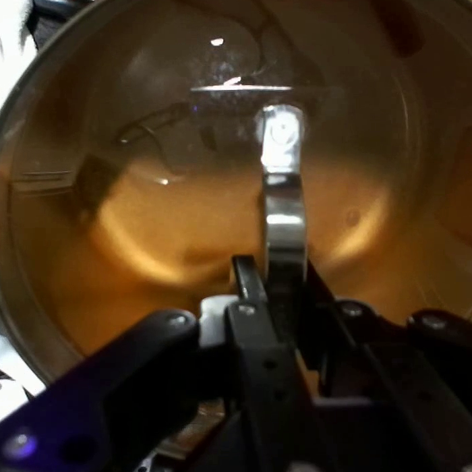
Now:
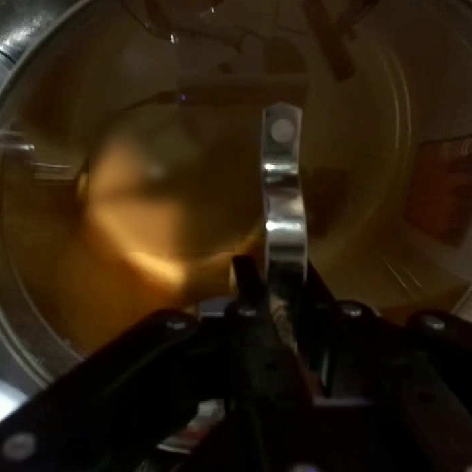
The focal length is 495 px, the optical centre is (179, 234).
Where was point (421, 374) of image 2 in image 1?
on the gripper
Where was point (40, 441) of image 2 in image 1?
on the gripper
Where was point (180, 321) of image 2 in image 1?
on the gripper
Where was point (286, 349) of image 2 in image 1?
on the gripper
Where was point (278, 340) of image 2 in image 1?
on the gripper
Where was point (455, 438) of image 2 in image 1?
on the gripper
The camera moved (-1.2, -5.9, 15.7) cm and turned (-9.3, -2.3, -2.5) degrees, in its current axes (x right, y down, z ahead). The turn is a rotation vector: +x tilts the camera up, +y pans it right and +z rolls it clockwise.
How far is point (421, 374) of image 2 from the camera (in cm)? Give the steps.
In image 1: it moves with the camera, so can't triangulate
Estimated depth ≈ 9.4 cm
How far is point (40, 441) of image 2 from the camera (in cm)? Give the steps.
In image 1: it moves with the camera, so can't triangulate
Estimated depth ≈ 8.4 cm
